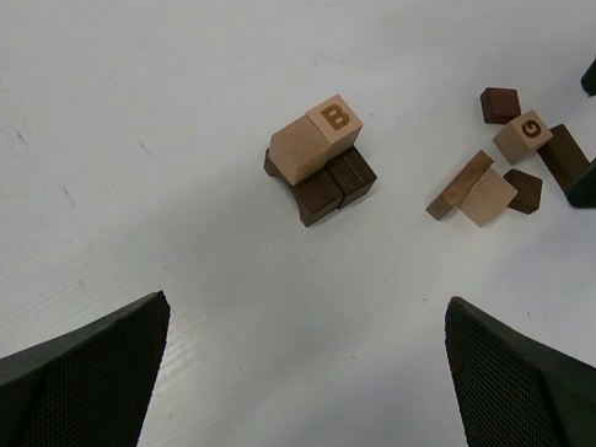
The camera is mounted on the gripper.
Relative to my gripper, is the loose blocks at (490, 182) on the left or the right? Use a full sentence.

The side of the gripper that the loose blocks at (490, 182) is on is the right.

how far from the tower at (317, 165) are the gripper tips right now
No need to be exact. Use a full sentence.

Distance from the claw tips to the tower at (317, 165) is estimated at 21cm.

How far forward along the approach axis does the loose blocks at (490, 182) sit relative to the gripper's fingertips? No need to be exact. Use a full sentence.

For the fingertips to be even with the loose blocks at (490, 182), the arm must advance 20cm.

